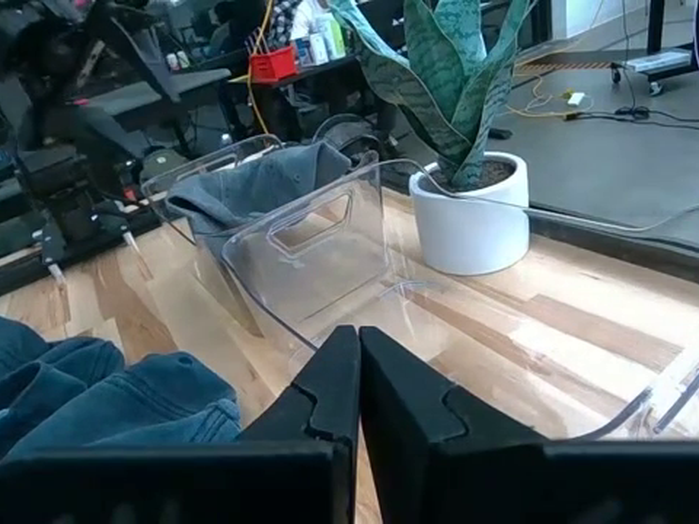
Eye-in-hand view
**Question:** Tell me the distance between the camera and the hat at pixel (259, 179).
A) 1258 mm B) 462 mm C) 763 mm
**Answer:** B

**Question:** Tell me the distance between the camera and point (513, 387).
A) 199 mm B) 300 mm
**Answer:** B

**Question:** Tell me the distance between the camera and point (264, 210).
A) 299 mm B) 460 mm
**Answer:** B

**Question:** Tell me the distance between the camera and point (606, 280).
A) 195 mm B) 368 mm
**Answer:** B

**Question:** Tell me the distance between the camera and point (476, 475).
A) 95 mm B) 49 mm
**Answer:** B

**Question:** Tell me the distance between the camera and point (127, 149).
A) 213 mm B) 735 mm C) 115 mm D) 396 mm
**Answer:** D

